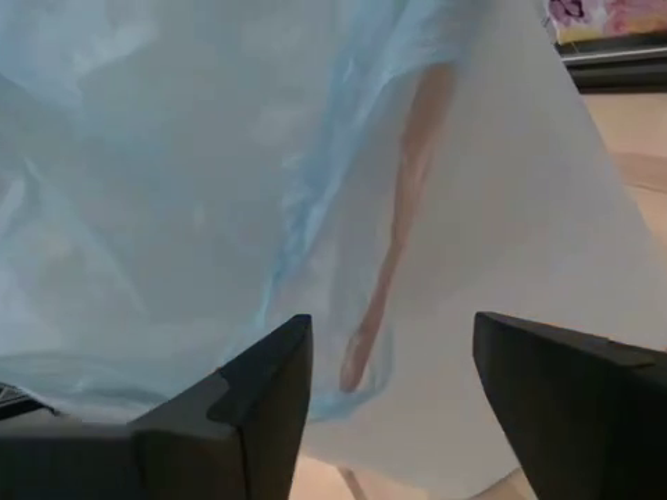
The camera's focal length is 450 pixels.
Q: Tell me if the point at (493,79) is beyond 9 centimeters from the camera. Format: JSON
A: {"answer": true}
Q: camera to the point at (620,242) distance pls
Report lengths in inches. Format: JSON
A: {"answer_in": 7.2}
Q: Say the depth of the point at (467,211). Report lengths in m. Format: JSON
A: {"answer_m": 0.163}
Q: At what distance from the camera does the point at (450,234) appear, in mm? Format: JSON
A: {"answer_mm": 165}
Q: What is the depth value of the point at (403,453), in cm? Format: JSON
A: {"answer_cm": 20.8}
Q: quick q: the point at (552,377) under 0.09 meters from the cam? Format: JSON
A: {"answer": true}
